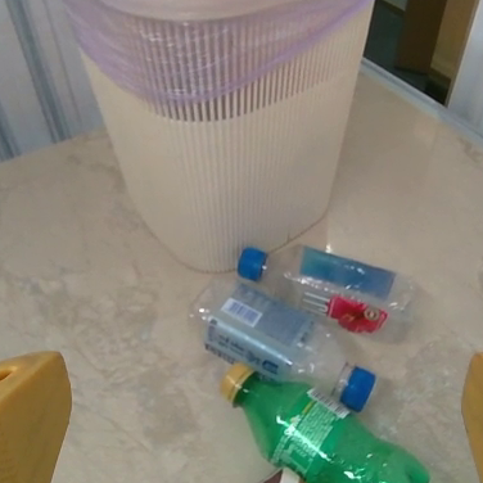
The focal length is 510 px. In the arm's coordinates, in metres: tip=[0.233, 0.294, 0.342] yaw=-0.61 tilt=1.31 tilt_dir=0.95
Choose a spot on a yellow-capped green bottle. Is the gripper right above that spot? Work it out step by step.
Yellow-capped green bottle: at (332, 441)
Where the gripper would land: below the picture
Gap right in the picture ≈ 0.049 m
Gap up in the picture ≈ 0.098 m
Picture right, in the arm's axes = (cos(yaw), sin(yaw)) = (cos(-0.61), sin(-0.61)) = (0.820, -0.573)
Picture up, in the arm's axes = (-sin(yaw), cos(yaw)) = (0.573, 0.820)
Move = gap right · picture right + gap up · picture up = 0.049 · (0.820, -0.573) + 0.098 · (0.573, 0.820) = (0.096, 0.052) m
Target = tip + move = (0.233, 0.294) + (0.096, 0.052) = (0.329, 0.346) m
Distance to move = √(0.096² + 0.052²) = 0.109 m
Lined up (within 0.02 m)? 0.109 ≥ 0.02, so no
